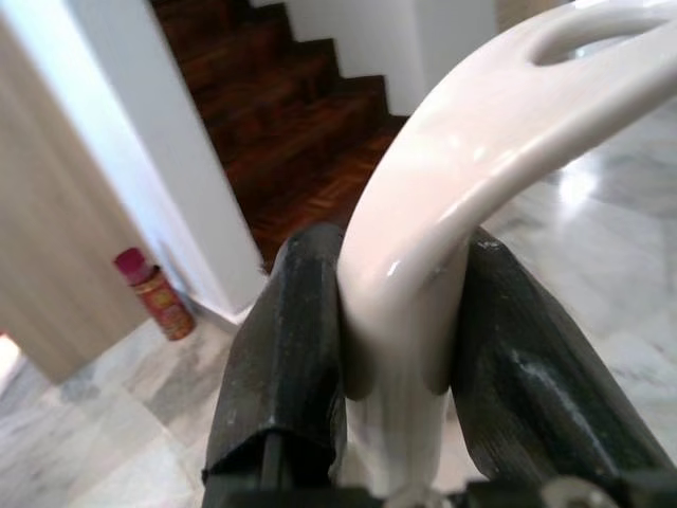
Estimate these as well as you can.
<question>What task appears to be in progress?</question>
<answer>The gripper appears to be grasping or holding a curved, cream-coloured handle.</answer>
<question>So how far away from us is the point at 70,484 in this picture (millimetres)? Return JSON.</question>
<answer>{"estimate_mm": 994}</answer>
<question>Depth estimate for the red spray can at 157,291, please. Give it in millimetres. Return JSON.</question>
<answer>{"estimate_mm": 1220}</answer>
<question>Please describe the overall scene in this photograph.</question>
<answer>Two black gripper fingers hold a glossy, cream-coloured curved object with an opening near its upper end. Behind it are a pale marble-like floor, a white wall or pillar, and a dark wooden staircase. A red can with a pinkish-red cap stands on the floor to the left.</answer>
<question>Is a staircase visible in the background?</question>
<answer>Yes, a staircase is visible.</answer>
